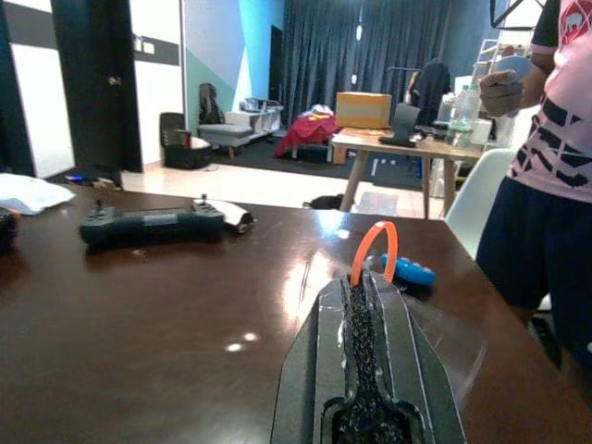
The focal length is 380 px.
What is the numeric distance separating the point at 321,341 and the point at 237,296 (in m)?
0.398

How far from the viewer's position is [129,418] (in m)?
0.287

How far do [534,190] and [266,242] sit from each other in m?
0.589

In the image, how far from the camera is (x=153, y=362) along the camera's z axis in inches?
13.64

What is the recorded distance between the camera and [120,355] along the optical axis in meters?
0.352

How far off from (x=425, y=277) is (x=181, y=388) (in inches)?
12.84

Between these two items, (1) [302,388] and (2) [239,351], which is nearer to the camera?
(1) [302,388]

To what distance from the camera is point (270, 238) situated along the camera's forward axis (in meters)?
0.636

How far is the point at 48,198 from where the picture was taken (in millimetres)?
697

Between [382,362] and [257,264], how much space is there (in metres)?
0.480

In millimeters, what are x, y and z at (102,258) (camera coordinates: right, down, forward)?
(-276, 56, 532)

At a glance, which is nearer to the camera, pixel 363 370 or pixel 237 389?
pixel 363 370

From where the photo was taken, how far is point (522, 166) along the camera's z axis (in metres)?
0.819

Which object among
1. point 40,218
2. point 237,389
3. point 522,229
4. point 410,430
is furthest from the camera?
point 522,229

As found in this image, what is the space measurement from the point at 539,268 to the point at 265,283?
0.668 meters

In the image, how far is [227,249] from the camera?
1.927 feet

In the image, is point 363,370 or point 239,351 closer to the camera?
point 363,370

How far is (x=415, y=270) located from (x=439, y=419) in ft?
1.481

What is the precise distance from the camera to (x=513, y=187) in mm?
857

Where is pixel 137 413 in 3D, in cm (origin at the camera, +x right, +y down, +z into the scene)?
(-12.5, 15.0, 29.2)

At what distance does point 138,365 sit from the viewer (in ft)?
1.116

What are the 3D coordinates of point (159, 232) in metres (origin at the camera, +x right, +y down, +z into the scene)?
(-0.224, 0.023, 0.609)

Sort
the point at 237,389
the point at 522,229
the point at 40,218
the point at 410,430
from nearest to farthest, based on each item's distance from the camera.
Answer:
the point at 410,430 → the point at 237,389 → the point at 40,218 → the point at 522,229
